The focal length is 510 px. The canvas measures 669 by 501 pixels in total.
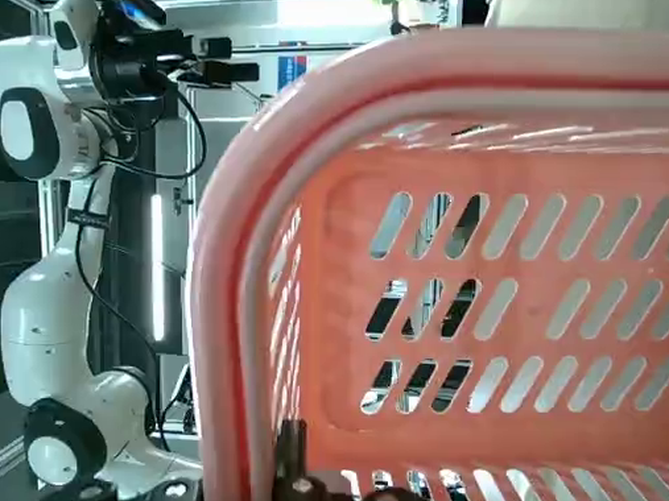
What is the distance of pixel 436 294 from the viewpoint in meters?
0.260

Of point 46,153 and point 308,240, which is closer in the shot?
point 308,240

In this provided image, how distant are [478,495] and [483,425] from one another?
42mm

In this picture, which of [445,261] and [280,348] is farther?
[445,261]

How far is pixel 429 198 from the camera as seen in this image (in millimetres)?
244

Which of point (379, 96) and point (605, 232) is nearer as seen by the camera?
point (379, 96)

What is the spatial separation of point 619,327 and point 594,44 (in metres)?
0.230

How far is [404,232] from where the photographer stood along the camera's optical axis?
0.806ft

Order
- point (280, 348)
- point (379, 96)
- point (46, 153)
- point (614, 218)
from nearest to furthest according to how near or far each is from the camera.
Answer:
1. point (379, 96)
2. point (280, 348)
3. point (614, 218)
4. point (46, 153)

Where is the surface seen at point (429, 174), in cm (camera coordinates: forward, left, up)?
(23.7, -4.3, 3.5)

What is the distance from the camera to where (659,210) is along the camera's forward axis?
0.891 ft

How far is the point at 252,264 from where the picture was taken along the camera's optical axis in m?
0.086

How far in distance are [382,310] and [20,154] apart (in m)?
0.615

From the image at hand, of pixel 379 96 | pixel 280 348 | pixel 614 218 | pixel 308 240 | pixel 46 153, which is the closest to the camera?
pixel 379 96

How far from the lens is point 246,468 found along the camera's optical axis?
0.098 meters

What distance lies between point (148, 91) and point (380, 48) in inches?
27.17

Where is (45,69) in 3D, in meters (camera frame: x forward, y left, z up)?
(0.662, 0.386, 0.243)

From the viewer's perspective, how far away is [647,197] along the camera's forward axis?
26.2 cm

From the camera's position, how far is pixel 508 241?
257mm

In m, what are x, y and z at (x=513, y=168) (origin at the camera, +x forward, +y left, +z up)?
(0.243, -0.083, 0.038)

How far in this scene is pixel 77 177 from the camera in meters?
0.741

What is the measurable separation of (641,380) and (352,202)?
0.182 metres

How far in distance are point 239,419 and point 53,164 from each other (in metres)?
0.695
